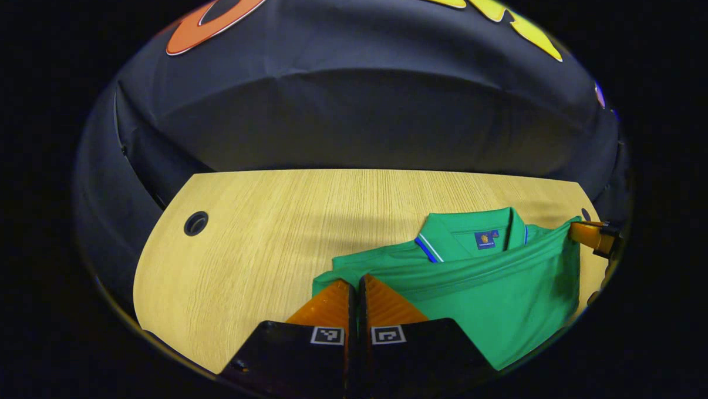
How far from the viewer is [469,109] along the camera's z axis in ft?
0.595

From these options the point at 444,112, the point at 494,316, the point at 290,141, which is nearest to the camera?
the point at 494,316

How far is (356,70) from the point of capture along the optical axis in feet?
0.526

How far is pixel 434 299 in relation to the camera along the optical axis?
14.3 cm

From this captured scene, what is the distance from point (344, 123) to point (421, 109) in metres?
0.100

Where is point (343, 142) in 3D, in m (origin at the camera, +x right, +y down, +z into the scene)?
(-0.015, -0.090, 0.249)

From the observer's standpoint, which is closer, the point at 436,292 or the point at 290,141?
the point at 436,292

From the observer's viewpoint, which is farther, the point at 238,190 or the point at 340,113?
the point at 238,190

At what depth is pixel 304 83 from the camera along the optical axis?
0.574ft

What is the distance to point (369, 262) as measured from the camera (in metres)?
0.176

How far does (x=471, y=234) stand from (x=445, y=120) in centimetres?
16.8

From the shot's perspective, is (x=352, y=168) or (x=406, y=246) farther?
(x=352, y=168)

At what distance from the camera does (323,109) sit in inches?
8.10

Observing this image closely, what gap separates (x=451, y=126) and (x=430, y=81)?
76 millimetres

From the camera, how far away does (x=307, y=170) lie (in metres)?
0.298

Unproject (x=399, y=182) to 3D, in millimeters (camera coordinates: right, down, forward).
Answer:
(67, -28, 268)

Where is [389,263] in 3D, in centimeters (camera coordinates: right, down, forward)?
(3.5, 7.3, 17.5)

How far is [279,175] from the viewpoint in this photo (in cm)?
29.3

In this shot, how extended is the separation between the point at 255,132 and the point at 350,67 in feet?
0.554

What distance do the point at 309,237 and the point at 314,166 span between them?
0.438 feet

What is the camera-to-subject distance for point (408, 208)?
9.21 inches

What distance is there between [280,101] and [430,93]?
184mm

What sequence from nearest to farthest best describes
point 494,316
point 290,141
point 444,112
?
point 494,316, point 444,112, point 290,141
